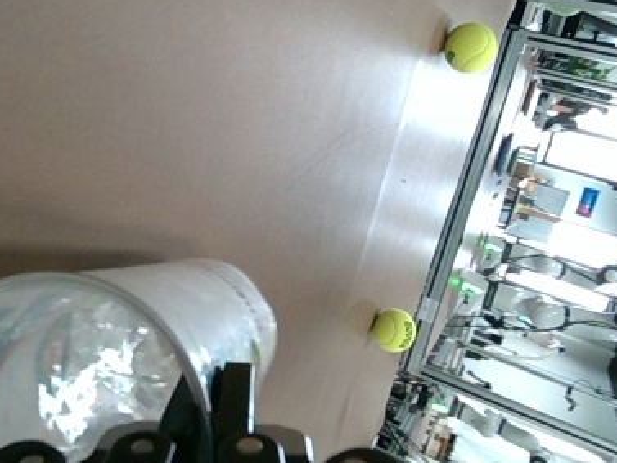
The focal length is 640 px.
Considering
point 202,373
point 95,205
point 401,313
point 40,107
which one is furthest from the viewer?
point 401,313

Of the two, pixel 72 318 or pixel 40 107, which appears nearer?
pixel 72 318

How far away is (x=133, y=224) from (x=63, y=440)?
12.9cm

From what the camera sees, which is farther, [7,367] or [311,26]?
[311,26]

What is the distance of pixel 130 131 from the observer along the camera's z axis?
0.915ft

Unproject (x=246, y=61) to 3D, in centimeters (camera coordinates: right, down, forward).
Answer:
(-3.6, -9.8, 35.8)

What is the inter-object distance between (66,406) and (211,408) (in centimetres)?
8.3

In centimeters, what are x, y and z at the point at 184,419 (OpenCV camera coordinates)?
(-2.6, 3.9, 13.4)

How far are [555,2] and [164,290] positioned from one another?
129.4cm

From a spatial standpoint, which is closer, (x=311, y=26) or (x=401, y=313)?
(x=311, y=26)

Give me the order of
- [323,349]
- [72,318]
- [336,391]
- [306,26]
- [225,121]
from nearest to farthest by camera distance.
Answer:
1. [72,318]
2. [225,121]
3. [306,26]
4. [323,349]
5. [336,391]

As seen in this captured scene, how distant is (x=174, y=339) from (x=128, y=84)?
15.5cm

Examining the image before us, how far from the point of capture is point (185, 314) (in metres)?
0.17

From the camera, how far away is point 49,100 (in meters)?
0.23

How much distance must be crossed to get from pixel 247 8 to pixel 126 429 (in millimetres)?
261

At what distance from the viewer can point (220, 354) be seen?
0.17 metres

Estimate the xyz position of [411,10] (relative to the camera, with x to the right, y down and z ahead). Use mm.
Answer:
(108, -232, 660)

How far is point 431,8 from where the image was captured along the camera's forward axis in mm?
735

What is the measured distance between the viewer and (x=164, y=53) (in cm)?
28.3

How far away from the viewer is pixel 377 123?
0.68m

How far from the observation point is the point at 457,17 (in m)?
0.89

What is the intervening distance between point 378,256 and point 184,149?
23.94 inches

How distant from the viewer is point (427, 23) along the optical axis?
742mm
